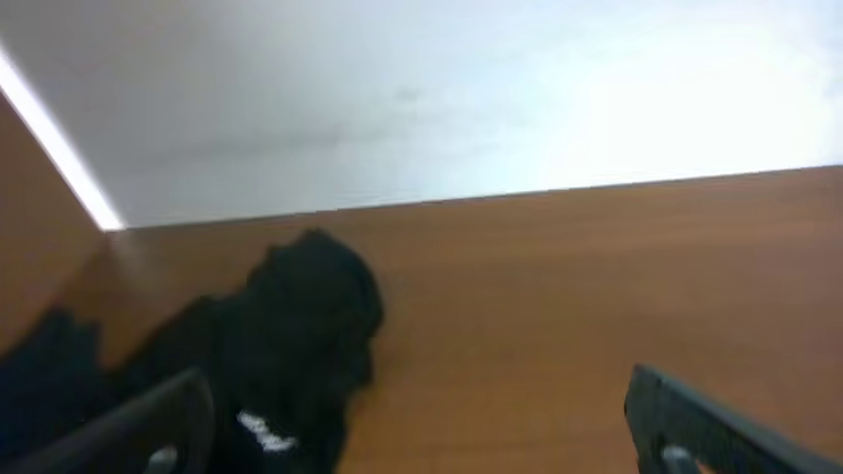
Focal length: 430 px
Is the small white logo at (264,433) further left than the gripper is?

yes

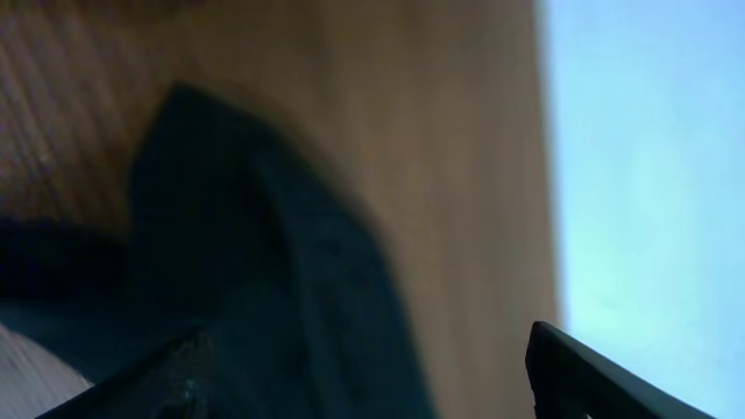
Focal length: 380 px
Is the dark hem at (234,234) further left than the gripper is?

yes

